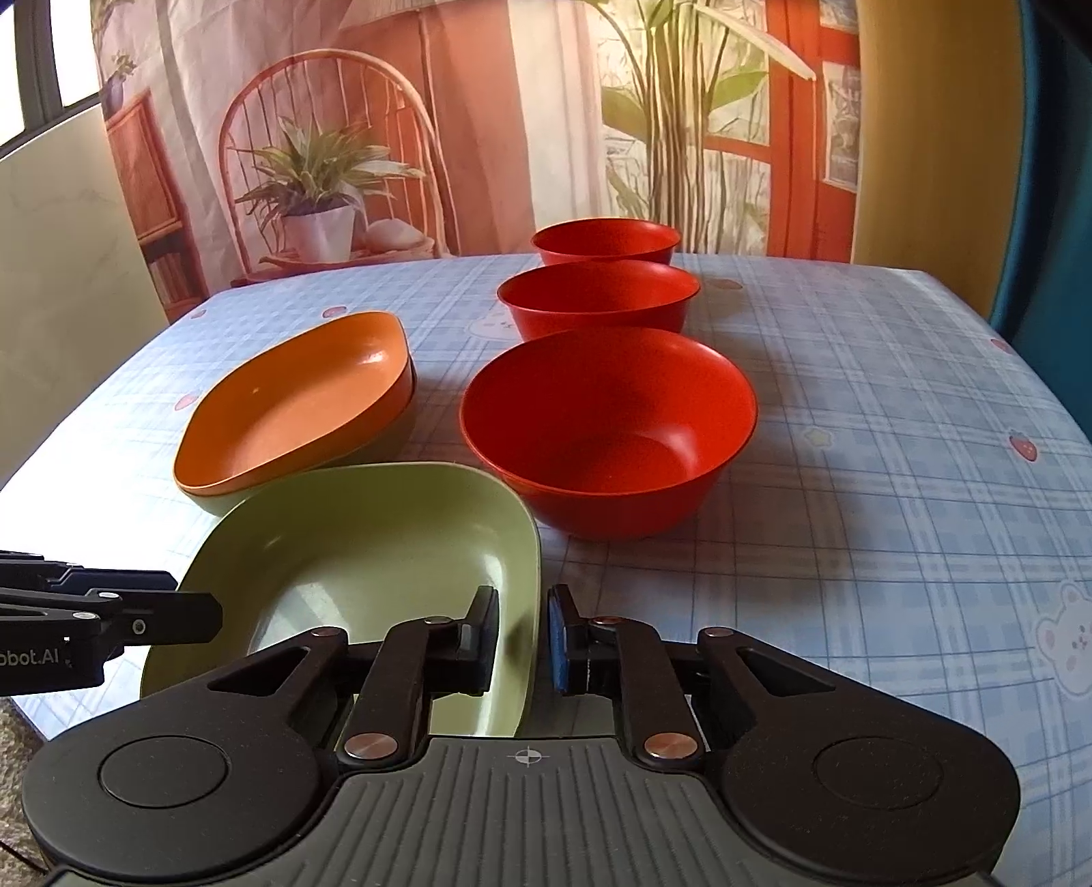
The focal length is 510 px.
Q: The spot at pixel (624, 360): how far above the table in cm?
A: Its height is 4.0cm.
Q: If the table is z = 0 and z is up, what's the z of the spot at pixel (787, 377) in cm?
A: It's 0.0cm up.
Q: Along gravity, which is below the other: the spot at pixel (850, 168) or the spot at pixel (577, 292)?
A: The spot at pixel (577, 292) is lower.
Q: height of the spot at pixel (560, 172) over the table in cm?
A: It's 6.4cm up.
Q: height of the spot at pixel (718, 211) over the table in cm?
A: It's 2.2cm up.
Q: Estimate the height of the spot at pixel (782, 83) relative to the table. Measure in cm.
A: Its height is 19.1cm.
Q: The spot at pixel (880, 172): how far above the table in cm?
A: It's 10.3cm up.
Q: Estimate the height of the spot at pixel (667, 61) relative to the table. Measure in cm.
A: It's 20.5cm up.
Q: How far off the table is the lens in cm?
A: The camera is at 17.2cm.
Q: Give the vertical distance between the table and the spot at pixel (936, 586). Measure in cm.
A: Its height is 0.0cm.
